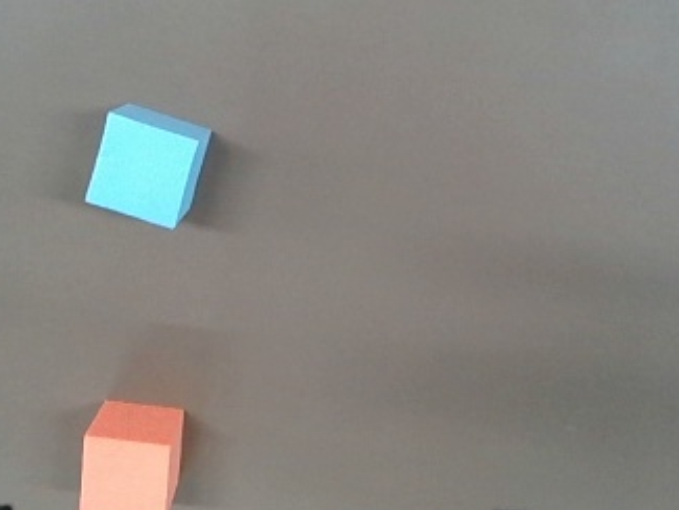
- In this picture, how far from the camera is the blue block near (x=149, y=168)?
(A) 500 mm
(B) 237 mm
(C) 112 mm
(D) 1057 mm
- A
- In this picture, how far from the camera is the orange block near (x=134, y=462)?
(A) 1118 mm
(B) 278 mm
(C) 2243 mm
(D) 557 mm
- D
- In this picture, how far from the camera is the point at (x=80, y=285)?
(A) 581 mm
(B) 385 mm
(C) 255 mm
- A
- In this picture, how far from the camera is the point at (x=214, y=406)?
(A) 435 mm
(B) 610 mm
(C) 310 mm
- B
- In this picture, how far from the camera is the point at (x=99, y=473)?
(A) 199 mm
(B) 280 mm
(C) 396 mm
(D) 559 mm
- D
- In this picture, how far from the camera is the point at (x=366, y=138)?
(A) 560 mm
(B) 379 mm
- A
